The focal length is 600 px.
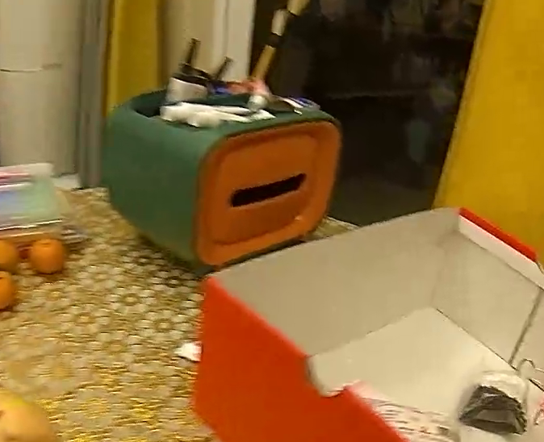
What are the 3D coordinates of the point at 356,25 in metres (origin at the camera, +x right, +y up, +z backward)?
(0.320, 0.718, -2.119)

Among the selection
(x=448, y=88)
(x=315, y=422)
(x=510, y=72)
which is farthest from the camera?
(x=448, y=88)

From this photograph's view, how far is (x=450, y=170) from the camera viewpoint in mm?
693

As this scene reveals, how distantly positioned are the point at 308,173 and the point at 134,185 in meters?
0.167

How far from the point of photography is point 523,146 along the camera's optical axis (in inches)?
24.40

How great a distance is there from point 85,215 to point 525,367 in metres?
0.475

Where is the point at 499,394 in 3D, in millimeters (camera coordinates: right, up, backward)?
(180, -125, -433)

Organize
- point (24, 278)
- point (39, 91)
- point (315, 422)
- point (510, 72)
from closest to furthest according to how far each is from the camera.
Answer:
point (315, 422)
point (24, 278)
point (510, 72)
point (39, 91)

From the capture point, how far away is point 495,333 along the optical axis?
516mm

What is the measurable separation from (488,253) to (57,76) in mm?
1403

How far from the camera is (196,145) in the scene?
19.03 inches

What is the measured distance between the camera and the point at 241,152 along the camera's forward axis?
0.511 m

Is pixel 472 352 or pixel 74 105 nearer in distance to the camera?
pixel 472 352

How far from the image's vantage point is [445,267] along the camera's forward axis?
0.552 m

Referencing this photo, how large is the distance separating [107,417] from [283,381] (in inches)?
5.61

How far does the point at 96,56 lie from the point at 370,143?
1165 millimetres

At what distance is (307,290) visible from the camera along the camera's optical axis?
0.430m

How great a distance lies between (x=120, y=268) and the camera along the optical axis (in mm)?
555

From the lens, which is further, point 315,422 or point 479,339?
point 479,339

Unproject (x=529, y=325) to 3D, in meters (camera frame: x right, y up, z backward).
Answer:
(0.226, -0.080, -0.488)

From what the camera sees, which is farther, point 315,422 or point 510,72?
point 510,72

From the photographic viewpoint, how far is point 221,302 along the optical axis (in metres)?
0.349

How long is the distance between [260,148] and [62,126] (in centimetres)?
129.2
